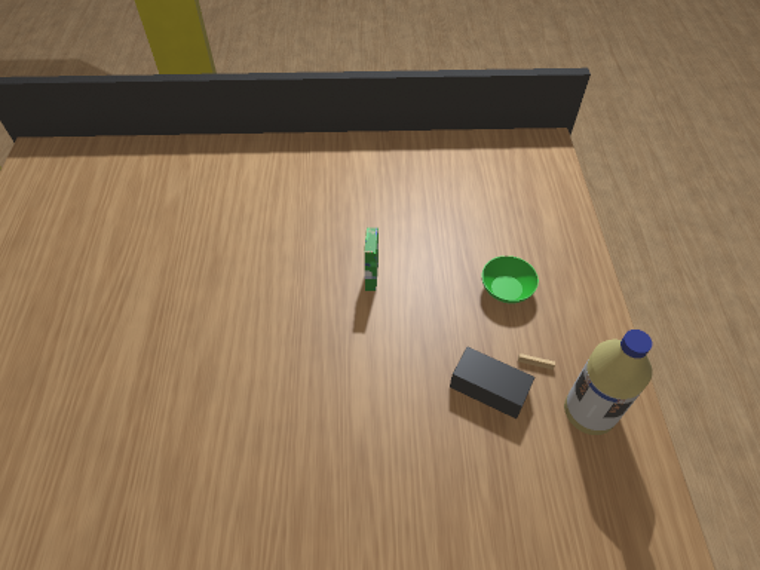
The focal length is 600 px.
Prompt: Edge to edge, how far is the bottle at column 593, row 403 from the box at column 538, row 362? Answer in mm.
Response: 38

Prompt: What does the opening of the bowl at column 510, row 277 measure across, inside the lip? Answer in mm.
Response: 82

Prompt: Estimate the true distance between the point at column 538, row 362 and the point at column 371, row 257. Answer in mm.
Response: 276

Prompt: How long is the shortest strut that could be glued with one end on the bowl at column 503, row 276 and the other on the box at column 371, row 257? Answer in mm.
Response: 158

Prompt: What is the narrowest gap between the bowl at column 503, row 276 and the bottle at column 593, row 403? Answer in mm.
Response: 141

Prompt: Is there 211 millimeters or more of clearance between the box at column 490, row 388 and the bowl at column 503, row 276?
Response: No.

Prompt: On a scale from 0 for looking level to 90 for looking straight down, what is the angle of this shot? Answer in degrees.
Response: 54

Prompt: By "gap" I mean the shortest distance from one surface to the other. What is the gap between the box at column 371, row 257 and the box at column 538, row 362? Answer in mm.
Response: 233

